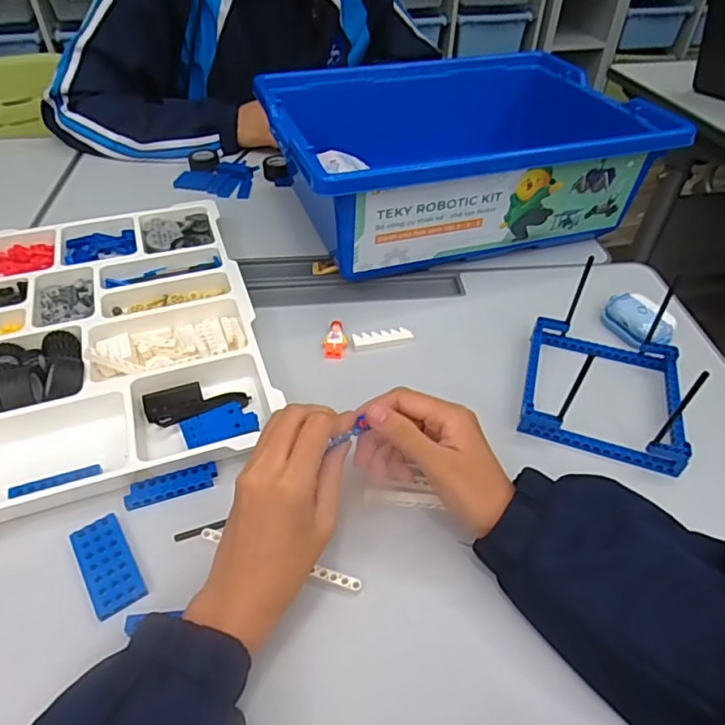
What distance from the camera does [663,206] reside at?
1.162m

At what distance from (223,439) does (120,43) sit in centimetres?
69.5

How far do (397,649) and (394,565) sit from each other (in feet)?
0.173

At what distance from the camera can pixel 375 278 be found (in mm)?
616

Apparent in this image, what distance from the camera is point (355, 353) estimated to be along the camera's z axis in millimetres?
520

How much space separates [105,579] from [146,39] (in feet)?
2.603

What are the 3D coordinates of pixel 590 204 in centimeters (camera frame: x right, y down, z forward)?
(25.7, -17.8, 61.0)

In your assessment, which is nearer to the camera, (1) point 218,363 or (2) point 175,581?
(2) point 175,581

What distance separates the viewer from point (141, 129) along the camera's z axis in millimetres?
798

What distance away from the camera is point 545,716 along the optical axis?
317 mm

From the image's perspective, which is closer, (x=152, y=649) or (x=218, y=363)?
(x=152, y=649)

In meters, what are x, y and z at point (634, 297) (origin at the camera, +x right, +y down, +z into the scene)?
(0.277, -0.067, 0.550)

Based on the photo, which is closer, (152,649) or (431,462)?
(152,649)

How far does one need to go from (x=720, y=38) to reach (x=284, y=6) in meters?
0.907

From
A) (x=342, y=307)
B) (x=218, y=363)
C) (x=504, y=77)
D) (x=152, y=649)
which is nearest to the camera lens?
(x=152, y=649)

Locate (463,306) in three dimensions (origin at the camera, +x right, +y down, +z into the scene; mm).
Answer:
(107, -60, 572)

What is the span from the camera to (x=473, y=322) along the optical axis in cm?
55.5

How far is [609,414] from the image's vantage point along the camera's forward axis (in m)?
0.470

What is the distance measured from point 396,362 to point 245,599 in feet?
0.884

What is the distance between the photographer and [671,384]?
479 millimetres

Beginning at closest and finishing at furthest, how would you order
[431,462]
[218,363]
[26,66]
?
[431,462] → [218,363] → [26,66]

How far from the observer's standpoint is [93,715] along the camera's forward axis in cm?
25.6

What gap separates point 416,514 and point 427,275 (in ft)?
0.989
